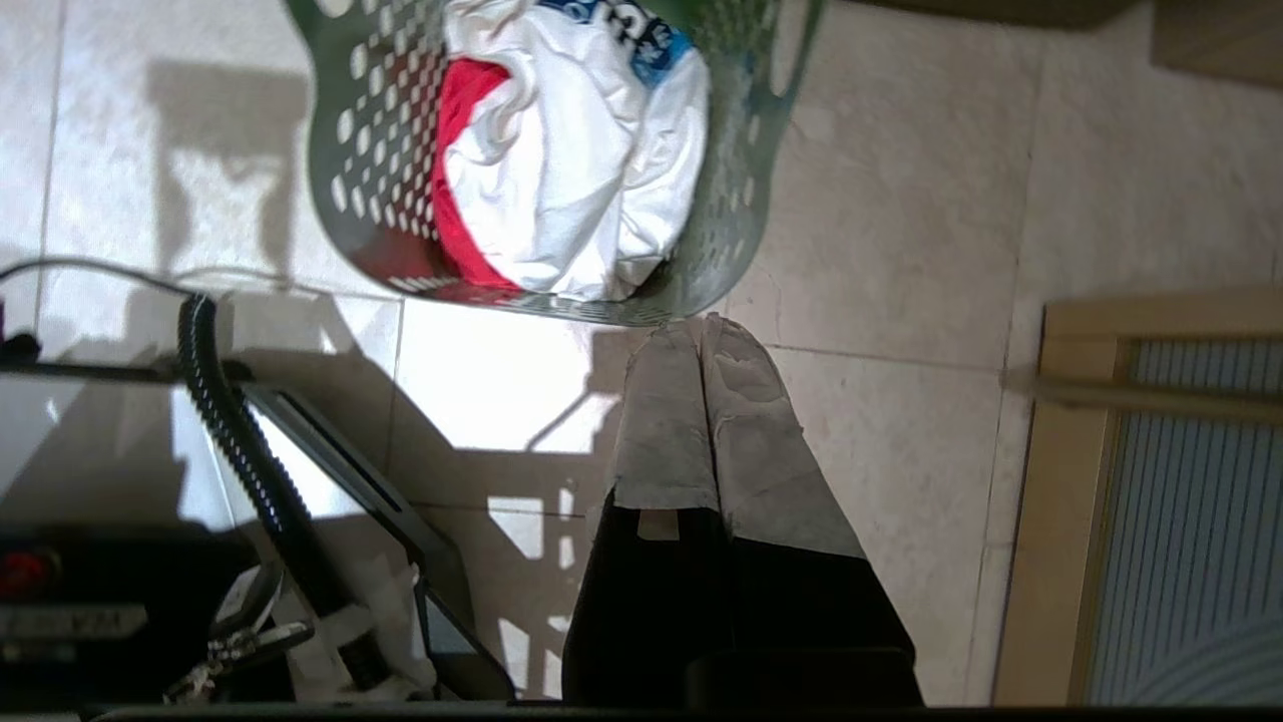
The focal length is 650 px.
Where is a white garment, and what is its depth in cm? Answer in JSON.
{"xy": [576, 153], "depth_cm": 52.7}
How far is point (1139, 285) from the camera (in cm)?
78.4
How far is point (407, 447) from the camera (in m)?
0.675
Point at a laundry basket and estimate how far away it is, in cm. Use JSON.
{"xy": [372, 38], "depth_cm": 41.1}
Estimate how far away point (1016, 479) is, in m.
0.768
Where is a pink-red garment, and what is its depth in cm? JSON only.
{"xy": [474, 76], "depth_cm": 55.4}
